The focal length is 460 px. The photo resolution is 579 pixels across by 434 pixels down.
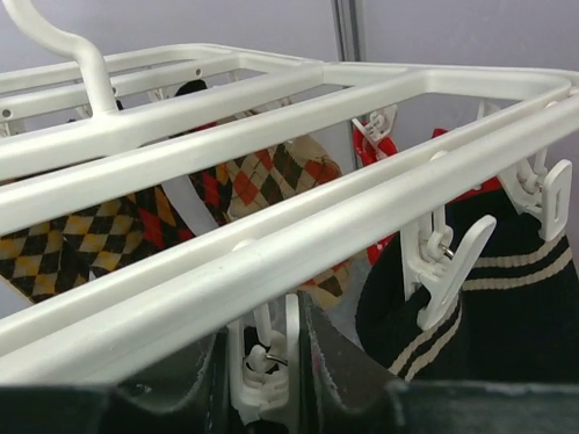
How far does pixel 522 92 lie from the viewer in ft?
0.709

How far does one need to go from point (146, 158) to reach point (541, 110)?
149 millimetres

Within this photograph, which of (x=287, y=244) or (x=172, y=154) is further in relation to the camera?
(x=172, y=154)

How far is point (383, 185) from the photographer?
5.02 inches

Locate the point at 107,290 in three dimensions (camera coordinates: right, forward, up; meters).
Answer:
(-0.039, 0.095, -0.016)

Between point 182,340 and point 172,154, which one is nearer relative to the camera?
point 182,340

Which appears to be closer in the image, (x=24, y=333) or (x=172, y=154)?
(x=24, y=333)

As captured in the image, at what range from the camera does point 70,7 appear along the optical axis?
20.13 inches

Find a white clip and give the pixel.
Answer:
[258, 395]

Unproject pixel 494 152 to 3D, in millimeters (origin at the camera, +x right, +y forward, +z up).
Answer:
(66, 149, 21)

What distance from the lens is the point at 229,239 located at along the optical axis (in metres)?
0.112

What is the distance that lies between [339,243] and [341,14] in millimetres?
574

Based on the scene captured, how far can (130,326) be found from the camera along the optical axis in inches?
3.33

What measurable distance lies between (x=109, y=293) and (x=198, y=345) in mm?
22

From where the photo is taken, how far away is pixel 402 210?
0.127 metres

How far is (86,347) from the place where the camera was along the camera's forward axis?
80 millimetres

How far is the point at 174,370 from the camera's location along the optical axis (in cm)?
8.2
